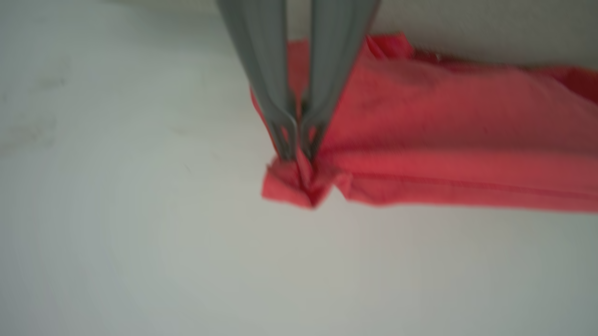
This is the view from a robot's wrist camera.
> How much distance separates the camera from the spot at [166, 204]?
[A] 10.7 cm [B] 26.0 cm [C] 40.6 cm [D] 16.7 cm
B
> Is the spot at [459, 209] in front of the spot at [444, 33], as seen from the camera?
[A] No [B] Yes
A
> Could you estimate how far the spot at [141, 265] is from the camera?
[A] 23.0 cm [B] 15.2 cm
A
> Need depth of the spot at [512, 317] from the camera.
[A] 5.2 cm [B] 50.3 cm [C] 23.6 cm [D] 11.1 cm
C
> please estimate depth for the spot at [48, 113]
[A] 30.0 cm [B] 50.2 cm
A
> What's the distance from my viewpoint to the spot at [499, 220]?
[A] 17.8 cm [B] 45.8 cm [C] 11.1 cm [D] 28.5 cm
D
